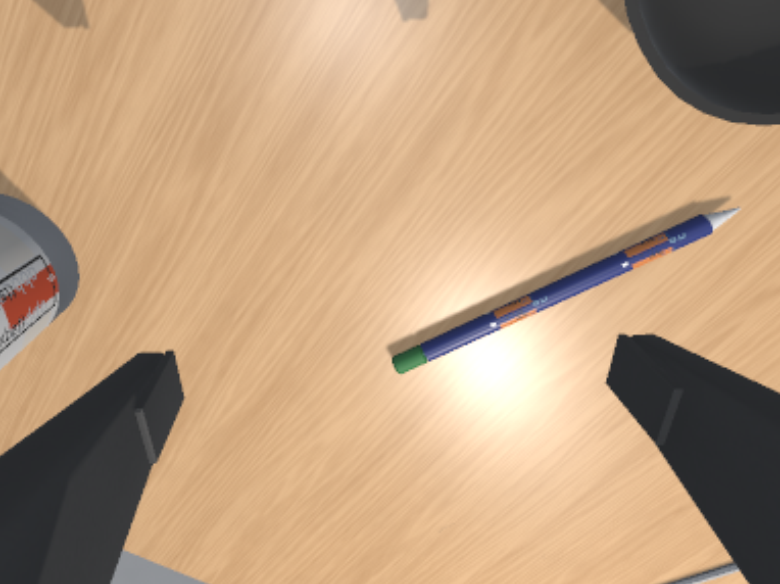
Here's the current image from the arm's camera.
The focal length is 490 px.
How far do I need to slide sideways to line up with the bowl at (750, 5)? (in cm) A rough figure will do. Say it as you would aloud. Right by eleven centimetres
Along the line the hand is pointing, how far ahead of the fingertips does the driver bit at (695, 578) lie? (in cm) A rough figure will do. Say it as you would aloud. Eight centimetres
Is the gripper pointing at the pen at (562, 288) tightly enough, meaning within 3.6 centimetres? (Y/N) N
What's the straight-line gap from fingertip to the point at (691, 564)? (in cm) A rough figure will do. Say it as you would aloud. Twenty-seven centimetres
